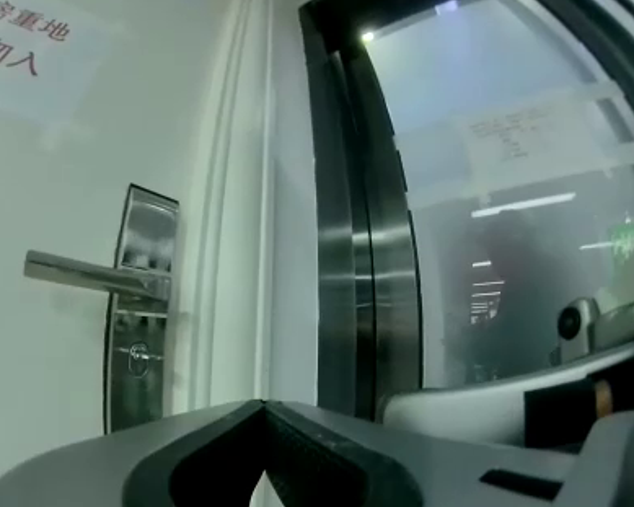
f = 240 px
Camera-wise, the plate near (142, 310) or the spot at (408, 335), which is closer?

Closer: the plate near (142, 310)

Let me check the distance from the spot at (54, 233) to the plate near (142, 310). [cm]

Approximately 12.5 centimetres.

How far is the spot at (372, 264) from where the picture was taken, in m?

Approximately 0.604 metres.

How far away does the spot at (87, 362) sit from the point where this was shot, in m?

The camera is 0.158 metres from the spot at (87, 362).

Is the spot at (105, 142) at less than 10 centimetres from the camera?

No

